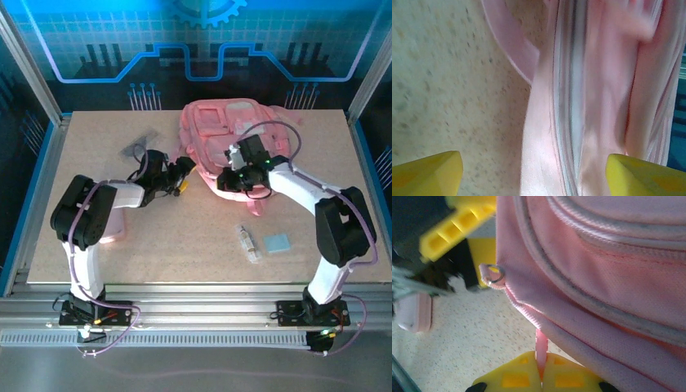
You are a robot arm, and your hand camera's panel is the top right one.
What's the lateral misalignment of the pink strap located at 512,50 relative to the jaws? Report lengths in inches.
left 0.7 in
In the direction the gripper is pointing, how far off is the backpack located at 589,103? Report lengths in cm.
2.9 cm
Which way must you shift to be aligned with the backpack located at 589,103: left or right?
right
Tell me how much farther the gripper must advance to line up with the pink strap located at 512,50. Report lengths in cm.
7.7 cm
